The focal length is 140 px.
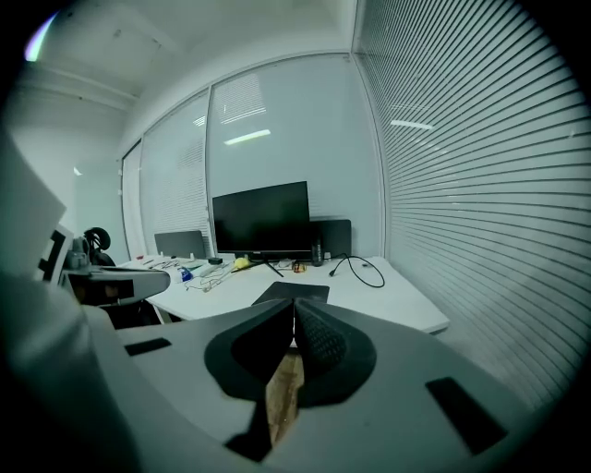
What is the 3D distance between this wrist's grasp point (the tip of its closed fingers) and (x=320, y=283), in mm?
528

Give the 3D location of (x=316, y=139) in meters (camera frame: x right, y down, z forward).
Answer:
(0.130, -0.607, 0.789)

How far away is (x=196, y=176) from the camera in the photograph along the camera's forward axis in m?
0.973

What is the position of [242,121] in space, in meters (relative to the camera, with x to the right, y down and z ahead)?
(-0.405, -0.846, 0.845)

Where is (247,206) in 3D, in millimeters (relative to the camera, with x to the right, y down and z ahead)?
(-268, -151, 743)

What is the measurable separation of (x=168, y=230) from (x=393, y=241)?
6.324 feet

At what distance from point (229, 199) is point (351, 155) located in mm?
793

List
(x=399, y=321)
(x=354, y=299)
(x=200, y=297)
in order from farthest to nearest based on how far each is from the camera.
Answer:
1. (x=200, y=297)
2. (x=354, y=299)
3. (x=399, y=321)

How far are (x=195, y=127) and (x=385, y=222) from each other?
5.657ft

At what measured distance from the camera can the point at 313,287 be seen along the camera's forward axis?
0.560 metres

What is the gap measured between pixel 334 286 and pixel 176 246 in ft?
4.525

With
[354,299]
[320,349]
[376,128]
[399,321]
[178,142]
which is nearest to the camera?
[320,349]

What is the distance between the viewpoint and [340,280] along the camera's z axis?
599mm

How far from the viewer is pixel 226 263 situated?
890mm

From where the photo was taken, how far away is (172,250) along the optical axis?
1091mm

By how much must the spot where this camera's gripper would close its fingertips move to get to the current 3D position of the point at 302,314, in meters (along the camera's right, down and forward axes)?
(0.012, 0.006, -0.014)

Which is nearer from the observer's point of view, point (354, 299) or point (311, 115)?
point (354, 299)

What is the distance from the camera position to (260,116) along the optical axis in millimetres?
818

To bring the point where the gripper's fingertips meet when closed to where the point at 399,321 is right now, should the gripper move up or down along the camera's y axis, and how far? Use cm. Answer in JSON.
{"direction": "down", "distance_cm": 20.7}

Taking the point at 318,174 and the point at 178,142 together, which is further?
the point at 178,142

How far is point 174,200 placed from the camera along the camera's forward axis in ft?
3.475

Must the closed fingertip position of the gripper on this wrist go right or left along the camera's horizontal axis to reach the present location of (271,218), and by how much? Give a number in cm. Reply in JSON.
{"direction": "left", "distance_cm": 12.4}

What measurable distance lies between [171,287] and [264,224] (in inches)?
24.31

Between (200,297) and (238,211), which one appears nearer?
(200,297)

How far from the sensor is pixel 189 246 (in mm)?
1025

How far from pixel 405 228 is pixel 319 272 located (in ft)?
1.637

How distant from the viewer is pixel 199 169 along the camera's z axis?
3.140 ft
